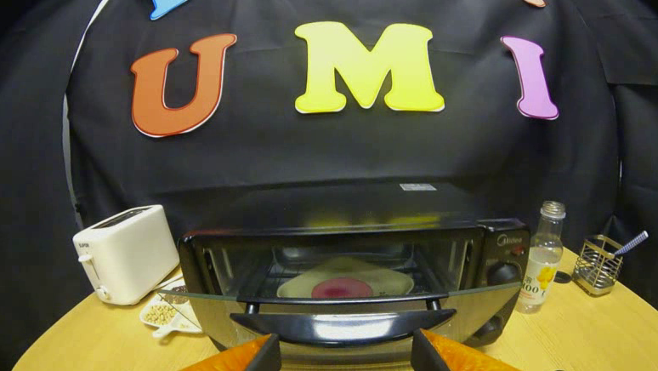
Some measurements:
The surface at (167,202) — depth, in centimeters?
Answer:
It's roughly 59.6 cm from the lens.
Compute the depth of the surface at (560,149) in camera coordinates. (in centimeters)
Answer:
Estimated at 53.9 cm.
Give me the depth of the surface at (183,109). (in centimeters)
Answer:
Approximately 57.5 cm.
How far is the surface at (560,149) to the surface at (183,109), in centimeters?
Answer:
Just about 98.3 cm.
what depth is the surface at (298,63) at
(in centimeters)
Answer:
It's roughly 57.0 cm from the lens.
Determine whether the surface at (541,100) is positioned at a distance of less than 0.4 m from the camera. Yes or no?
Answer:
No.
